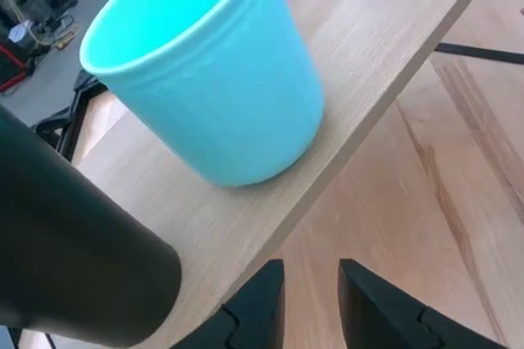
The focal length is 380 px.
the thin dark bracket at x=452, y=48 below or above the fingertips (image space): Above
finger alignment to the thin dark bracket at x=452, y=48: 17 centimetres right, 8 centimetres up
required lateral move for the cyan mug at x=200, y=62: Left
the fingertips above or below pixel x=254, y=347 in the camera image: Above
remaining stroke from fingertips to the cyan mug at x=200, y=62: 4 centimetres
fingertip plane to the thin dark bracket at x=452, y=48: 33 centimetres
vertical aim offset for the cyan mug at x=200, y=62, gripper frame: 6 centimetres up
